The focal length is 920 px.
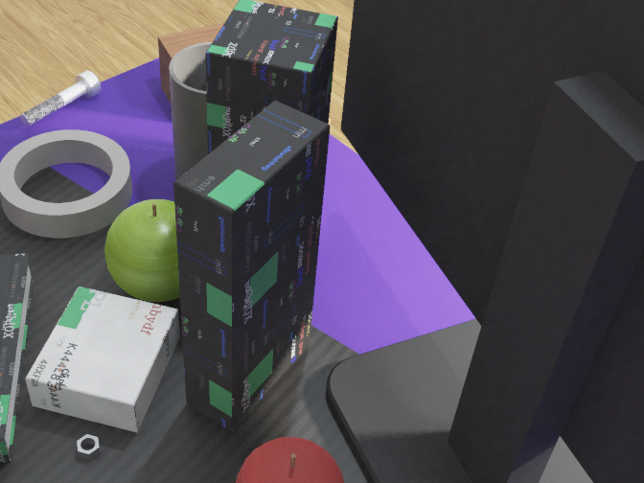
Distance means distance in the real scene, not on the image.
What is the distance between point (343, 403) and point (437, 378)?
67mm

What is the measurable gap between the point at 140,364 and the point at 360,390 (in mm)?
143

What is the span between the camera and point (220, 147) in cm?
48.2

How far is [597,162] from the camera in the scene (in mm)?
375

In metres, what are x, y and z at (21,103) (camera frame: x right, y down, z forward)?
(-0.736, -0.337, 2.226)

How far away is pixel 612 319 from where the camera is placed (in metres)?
0.436

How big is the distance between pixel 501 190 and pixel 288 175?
0.376ft

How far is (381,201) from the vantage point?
0.748 m

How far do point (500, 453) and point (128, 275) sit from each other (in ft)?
0.878

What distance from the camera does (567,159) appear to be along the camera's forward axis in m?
0.393

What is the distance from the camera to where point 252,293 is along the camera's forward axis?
513mm

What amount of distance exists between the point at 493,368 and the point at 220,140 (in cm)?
22.0

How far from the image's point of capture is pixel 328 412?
0.598 meters

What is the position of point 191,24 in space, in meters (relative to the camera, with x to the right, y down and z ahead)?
(-0.361, -0.600, 2.528)

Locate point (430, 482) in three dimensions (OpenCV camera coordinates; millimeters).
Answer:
(65, 145, 556)

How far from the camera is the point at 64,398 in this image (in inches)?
22.37

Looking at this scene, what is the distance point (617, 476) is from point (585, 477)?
0.107 metres

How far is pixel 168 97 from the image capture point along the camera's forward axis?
82.5 centimetres
